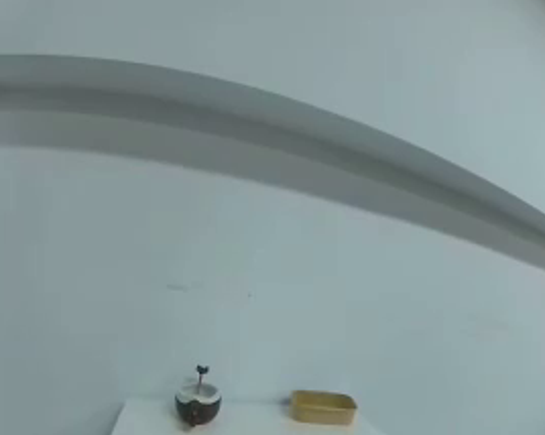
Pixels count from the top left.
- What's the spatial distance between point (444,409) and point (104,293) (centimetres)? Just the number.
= 118.5
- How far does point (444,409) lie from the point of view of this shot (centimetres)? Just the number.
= 87.1
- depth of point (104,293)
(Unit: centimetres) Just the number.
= 70.3
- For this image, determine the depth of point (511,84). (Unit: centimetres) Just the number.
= 98.9
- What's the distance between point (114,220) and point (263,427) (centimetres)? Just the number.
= 61.3
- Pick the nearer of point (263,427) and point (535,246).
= point (263,427)
